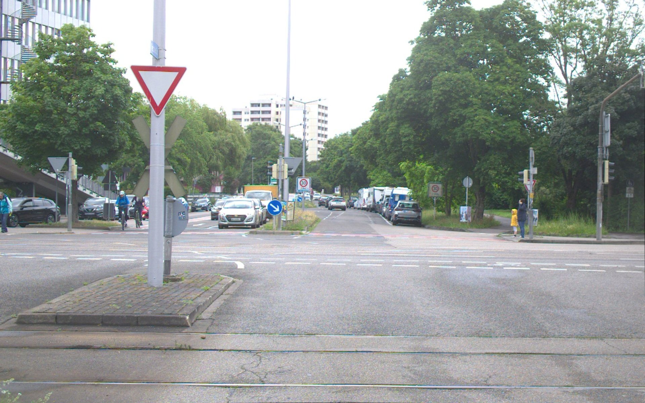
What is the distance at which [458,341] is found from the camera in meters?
12.8

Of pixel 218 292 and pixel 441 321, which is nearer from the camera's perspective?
pixel 441 321

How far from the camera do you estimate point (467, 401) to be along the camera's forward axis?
8.98 meters

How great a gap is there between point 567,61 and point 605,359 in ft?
195

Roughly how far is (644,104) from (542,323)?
48362mm

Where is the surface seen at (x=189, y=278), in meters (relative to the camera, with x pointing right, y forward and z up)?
(-2.05, 18.05, -1.26)

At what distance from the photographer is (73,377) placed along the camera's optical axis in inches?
387

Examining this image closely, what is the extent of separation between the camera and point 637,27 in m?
64.9

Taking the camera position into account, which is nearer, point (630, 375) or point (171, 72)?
point (630, 375)

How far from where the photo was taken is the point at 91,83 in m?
50.9

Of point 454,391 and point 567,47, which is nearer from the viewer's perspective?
point 454,391

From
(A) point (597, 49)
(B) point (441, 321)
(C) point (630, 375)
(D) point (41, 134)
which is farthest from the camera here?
(A) point (597, 49)

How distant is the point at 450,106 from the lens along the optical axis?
64887mm

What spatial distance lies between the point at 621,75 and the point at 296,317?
1980 inches

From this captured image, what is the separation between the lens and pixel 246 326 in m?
13.7

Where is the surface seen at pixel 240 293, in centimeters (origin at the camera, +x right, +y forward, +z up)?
(-119, 1705, -141)

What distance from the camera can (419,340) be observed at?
1283cm

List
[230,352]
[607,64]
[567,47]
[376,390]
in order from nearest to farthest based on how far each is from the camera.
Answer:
[376,390] < [230,352] < [607,64] < [567,47]

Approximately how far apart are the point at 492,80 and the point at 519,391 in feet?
187

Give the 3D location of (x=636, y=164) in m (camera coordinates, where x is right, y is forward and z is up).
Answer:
(16.69, 60.79, 1.74)

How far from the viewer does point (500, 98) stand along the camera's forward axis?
63.9m

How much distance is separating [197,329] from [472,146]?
2282 inches

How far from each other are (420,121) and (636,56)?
12887 mm
